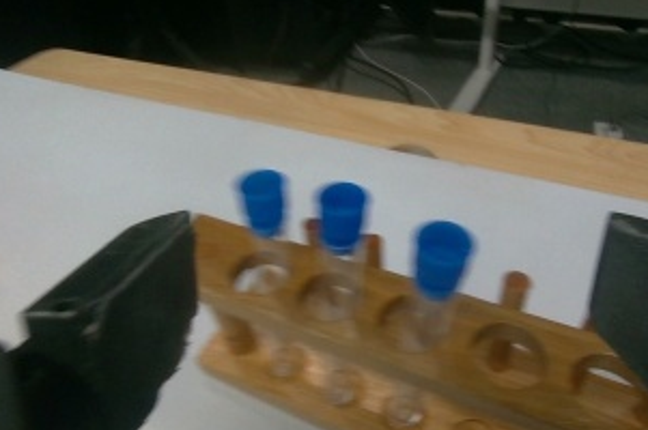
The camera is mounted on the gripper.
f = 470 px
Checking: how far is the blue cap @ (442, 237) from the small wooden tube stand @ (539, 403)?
0.056 metres
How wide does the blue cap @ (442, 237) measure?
0.013 metres
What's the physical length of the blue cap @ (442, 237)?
0.022 metres
